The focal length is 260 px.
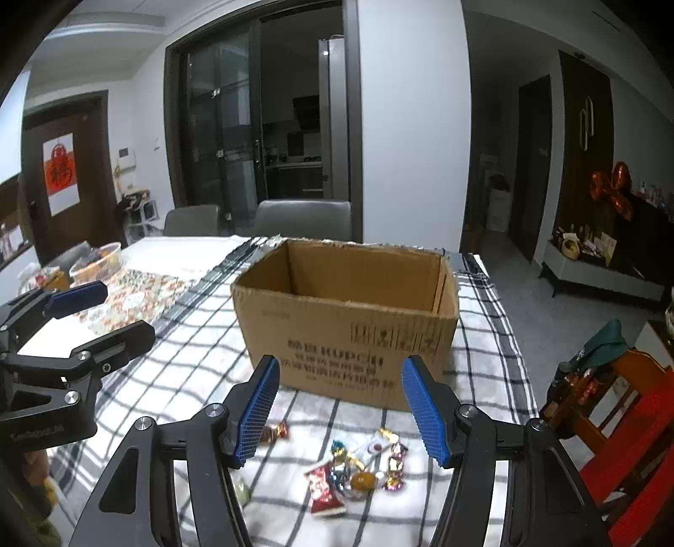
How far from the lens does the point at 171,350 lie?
0.379m

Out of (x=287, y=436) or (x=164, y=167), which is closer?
(x=287, y=436)

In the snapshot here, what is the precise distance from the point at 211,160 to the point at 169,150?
424 millimetres

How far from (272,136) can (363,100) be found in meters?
2.837

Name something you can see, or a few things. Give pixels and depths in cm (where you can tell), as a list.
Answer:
- bowl (100, 264)
- open cardboard box (346, 337): 24.3 cm
- red chair (624, 400)

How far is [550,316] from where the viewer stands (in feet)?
4.879

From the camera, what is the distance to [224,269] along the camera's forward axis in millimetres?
640

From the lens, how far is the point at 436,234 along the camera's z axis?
1.418 meters

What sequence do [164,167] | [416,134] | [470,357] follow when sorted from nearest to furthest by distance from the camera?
[470,357] < [416,134] < [164,167]

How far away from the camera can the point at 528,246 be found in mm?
2336

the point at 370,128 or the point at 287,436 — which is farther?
the point at 370,128

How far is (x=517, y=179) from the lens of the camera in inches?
99.79

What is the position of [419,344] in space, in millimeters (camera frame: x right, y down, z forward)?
(70, 49, 223)

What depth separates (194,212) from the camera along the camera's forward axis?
0.924 meters

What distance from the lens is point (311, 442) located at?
0.845 ft

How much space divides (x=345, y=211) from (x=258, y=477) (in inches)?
29.15

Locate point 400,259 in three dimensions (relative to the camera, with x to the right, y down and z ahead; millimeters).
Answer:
(80, -41, 339)

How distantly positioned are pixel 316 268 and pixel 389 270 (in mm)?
107
